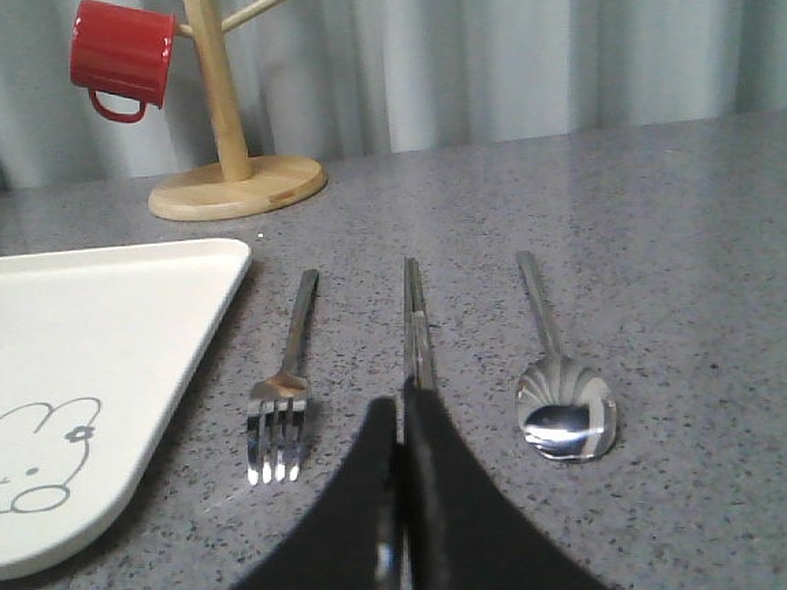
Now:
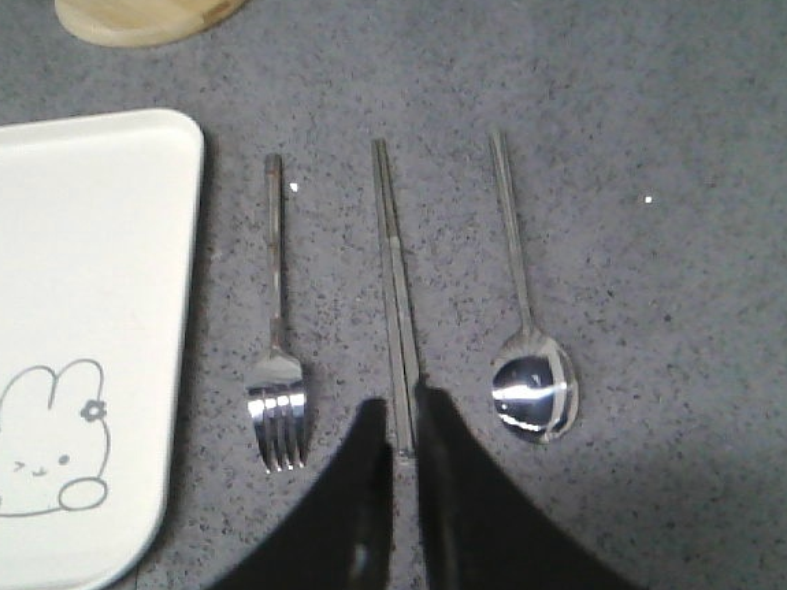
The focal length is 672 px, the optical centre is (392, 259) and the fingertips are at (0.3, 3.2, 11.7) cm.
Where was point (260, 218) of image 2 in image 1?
[291, 307]
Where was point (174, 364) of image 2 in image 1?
[172, 395]
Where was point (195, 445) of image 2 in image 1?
[177, 464]
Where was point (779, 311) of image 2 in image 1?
out of view
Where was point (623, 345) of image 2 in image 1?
[667, 386]
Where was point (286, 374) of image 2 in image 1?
[290, 391]
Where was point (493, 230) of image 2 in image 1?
[521, 311]
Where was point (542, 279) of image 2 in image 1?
[573, 341]
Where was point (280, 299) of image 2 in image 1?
[297, 351]
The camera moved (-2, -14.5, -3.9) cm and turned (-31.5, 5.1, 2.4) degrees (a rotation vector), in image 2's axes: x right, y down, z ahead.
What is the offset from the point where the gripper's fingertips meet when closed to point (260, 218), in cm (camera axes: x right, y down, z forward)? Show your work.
Same point in image 1: (291, 307)
Lens distortion: small
Without the rotation = (291, 307) rotated by (31.5, -5.1, -2.4) degrees = (205, -86)
Shift in y = -86 − 218 = -304 px
Pixels from centre = -86 − 259 = -345 px
Depth = (focal length × move down − pixels from centre × move ahead) ÷ shift = (672 × (-14.5) − (-345) × (-3.9)) ÷ (-304) = (-9744 − 1345.5) ÷ (-304) = -11089.5 ÷ (-304) = 36.5 cm
Right of the camera = (x − centre x) × depth ÷ focal length = (260 − 392) × 36.5 ÷ 672 = -7.2 cm
Down from the camera = (y − centre y) × depth ÷ focal length = (218 − 259) × 36.5 ÷ 672 = -2.2 cm
From the fingertips = (right, down, depth) − fingertips = (-7.2, -2.2, 36.5) − (0.3, 3.2, 11.7) = (-7.5, -5.4, 24.8) cm
Would the fingertips close on that exact spot? no
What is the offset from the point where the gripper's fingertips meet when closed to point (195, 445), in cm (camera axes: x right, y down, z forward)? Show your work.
Same point in image 1: (177, 464)
Lens distortion: small
Without the rotation = (177, 464) rotated by (31.5, -5.1, -2.4) degrees = (113, 96)
Shift in y = 96 − 445 = -349 px
Pixels from centre = 96 − 259 = -163 px
Depth = (focal length × move down − pixels from centre × move ahead) ÷ shift = (672 × (-14.5) − (-163) × (-3.9)) ÷ (-349) = (-9744 − 635.7) ÷ (-349) = -10379.7 ÷ (-349) = 29.7 cm
Right of the camera = (x − centre x) × depth ÷ focal length = (195 − 392) × 29.7 ÷ 672 = -8.7 cm
Down from the camera = (y − centre y) × depth ÷ focal length = (445 − 259) × 29.7 ÷ 672 = 8.2 cm
From the fingertips = (right, down, depth) − fingertips = (-8.7, 8.2, 29.7) − (0.3, 3.2, 11.7) = (-9.0, 5.0, 18.0) cm
Would the fingertips close on that exact spot? no
